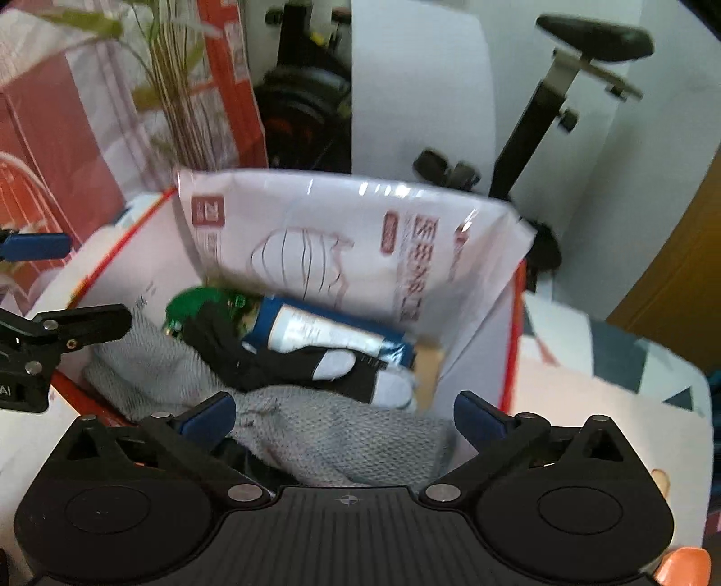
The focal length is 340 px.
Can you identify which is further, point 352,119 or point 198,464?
point 352,119

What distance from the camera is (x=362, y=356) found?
23.2 centimetres

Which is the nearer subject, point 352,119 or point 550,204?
point 352,119

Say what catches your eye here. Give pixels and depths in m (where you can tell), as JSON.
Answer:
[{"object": "grey knit cloth", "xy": [342, 437], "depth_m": 0.189}, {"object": "patterned cloth", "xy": [619, 354], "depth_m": 0.307}, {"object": "black glove", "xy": [279, 365], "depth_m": 0.235}, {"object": "red-patterned bag", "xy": [59, 148]}, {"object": "plant", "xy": [171, 90], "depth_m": 0.454}]

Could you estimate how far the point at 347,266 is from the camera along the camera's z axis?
0.814 feet

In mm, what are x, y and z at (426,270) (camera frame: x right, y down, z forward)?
(57, -32, 232)

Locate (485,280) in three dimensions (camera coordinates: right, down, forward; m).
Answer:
(0.094, -0.024, 0.213)

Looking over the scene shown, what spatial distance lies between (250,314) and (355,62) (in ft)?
1.956

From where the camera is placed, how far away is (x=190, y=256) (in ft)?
1.049

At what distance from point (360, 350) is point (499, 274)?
0.109 m

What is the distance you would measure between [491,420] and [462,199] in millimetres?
153

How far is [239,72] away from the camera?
0.571 m

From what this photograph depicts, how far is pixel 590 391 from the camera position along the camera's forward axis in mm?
283

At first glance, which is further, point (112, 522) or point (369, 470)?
point (369, 470)

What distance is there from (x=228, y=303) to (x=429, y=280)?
0.186 meters

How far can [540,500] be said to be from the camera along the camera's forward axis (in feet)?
0.161

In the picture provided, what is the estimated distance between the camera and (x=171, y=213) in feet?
0.925

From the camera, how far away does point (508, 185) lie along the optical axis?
69.7cm
